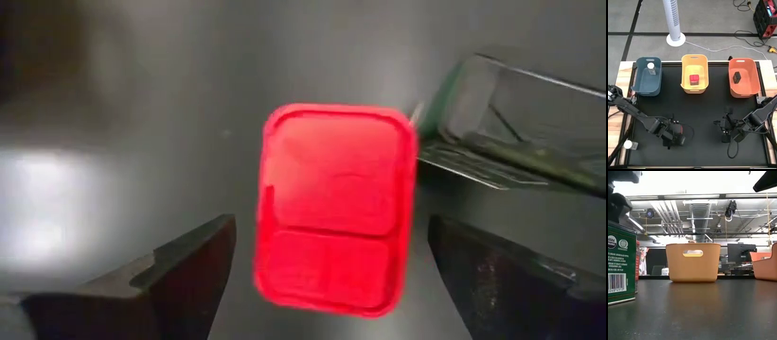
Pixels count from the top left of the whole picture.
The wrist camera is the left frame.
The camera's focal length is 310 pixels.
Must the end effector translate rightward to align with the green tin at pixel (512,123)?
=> yes
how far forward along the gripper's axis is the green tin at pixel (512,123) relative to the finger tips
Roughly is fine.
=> 6 cm
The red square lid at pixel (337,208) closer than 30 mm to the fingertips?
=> yes
